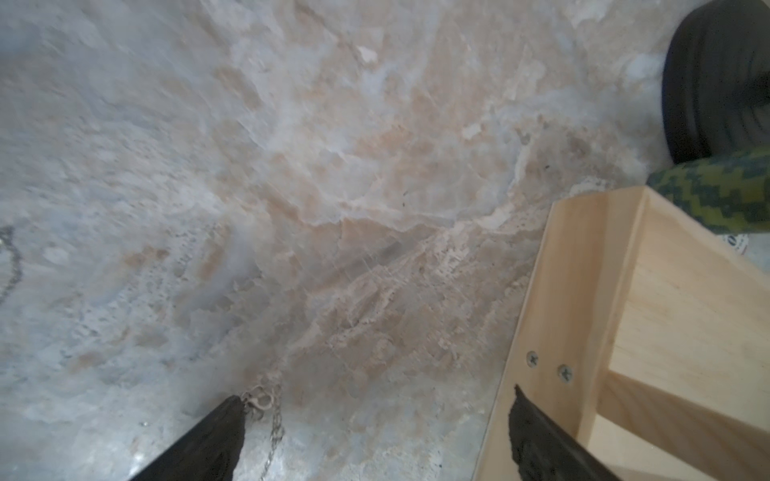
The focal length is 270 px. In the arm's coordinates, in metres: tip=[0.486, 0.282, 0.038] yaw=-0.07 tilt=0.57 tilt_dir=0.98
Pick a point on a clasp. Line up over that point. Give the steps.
Clasp: pixel (261, 397)
Spot straight below the gripper: (359, 383)
Gap right in the image ≈ -0.039 m
Gap up in the image ≈ -0.001 m
Image right, in the arm's axes = (cos(yaw), sin(yaw)) = (cos(-0.07), sin(-0.07)) = (0.998, -0.070)
Image up, in the arm's axes = (-sin(yaw), cos(yaw)) = (0.070, 0.998)
Move = gap right * image right + gap up * image up = -0.039 * (0.998, -0.070) + (-0.001) * (0.070, 0.998) = (-0.039, 0.002) m
Goal = tip + move = (0.486, 0.282) + (-0.039, 0.002) = (0.447, 0.284) m
Distance to move = sqrt((-0.039)^2 + 0.002^2) = 0.039 m
Lined up to begin with (within 0.02 m)? 0.039 >= 0.02, so no
